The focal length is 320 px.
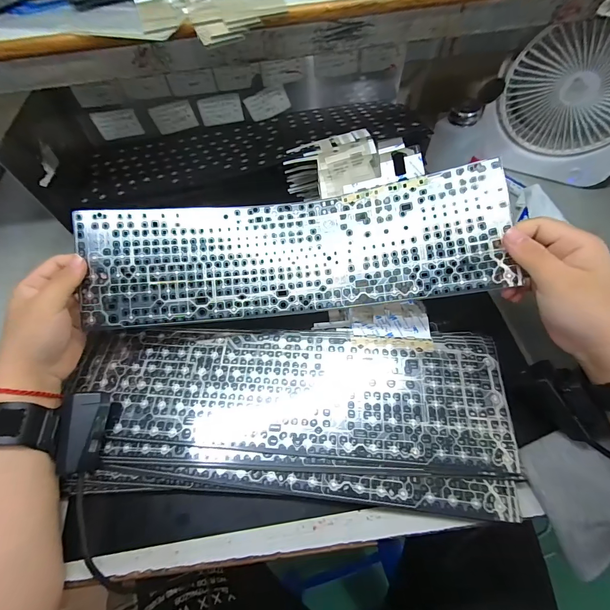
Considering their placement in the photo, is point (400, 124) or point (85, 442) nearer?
point (85, 442)

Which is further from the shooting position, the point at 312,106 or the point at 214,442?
the point at 312,106

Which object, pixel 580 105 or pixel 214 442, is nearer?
pixel 214 442

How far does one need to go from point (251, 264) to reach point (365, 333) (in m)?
0.14

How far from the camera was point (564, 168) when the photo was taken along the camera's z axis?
47.5 cm

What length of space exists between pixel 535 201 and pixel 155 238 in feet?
1.62

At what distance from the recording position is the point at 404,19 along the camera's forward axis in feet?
0.92

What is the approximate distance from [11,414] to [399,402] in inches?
13.72

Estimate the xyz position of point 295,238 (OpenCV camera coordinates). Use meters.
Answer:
(-0.010, -0.071, 0.347)

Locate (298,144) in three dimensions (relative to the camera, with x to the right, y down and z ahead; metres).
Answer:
(-0.009, -0.201, 0.402)

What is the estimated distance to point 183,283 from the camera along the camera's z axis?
0.34 m

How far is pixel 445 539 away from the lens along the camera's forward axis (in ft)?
1.79

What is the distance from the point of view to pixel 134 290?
33.6 cm

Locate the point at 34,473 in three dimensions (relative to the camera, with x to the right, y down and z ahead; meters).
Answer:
(-0.231, 0.144, 0.275)

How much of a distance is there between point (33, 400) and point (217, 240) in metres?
0.23

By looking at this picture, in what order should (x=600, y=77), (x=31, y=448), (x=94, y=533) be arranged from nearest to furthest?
1. (x=31, y=448)
2. (x=94, y=533)
3. (x=600, y=77)

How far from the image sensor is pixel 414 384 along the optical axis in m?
0.32

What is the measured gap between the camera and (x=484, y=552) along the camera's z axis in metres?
0.52

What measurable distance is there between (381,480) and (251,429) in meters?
0.13

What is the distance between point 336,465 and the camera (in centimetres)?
29.6

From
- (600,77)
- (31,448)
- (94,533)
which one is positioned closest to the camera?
(31,448)

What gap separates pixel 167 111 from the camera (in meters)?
0.48

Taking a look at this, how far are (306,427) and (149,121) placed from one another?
48.8cm
